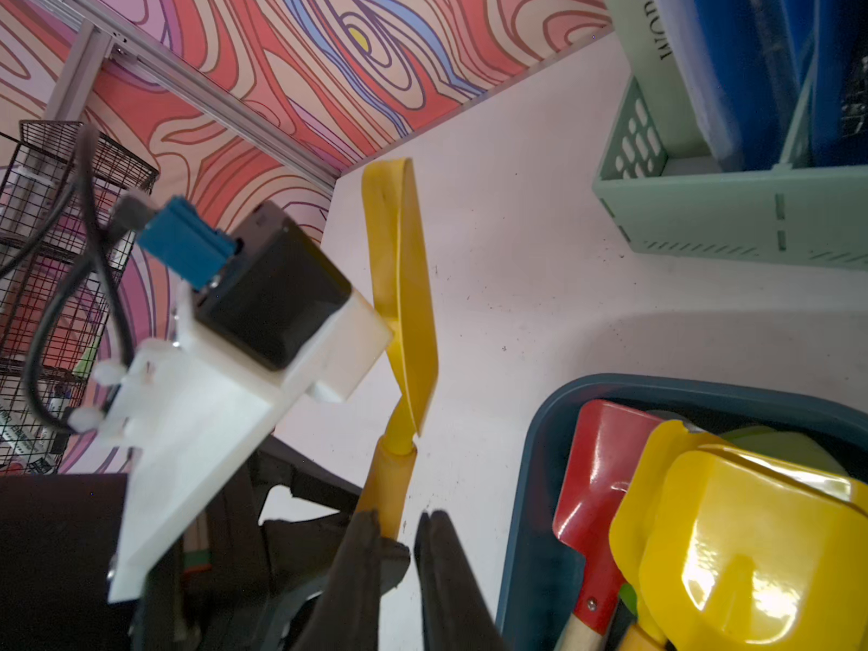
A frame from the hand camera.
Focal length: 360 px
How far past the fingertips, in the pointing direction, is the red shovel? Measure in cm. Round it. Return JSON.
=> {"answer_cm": 11}
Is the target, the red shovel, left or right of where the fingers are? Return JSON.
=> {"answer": "right"}
